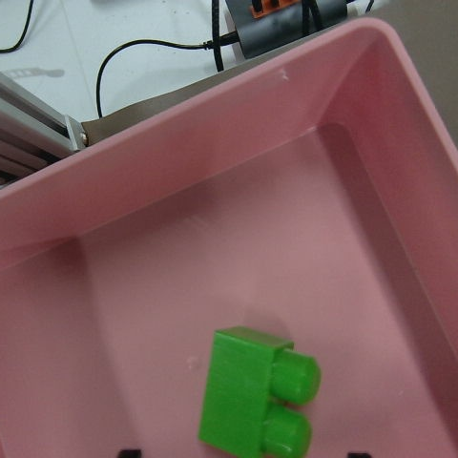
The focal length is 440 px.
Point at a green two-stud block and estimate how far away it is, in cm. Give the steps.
Position in the image: (258, 374)
Edge pixels: (206, 386), (304, 402)
Size in pixels = √((304 − 206)² + (402 − 386)²) = 99 px
Physical size ≈ 5.5 cm
Distance = focal length × physical size / size in pixels = 440 × 5.5 / 99 = 24.4 cm
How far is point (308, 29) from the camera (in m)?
0.34
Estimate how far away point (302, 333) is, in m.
0.28
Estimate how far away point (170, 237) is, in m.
0.30
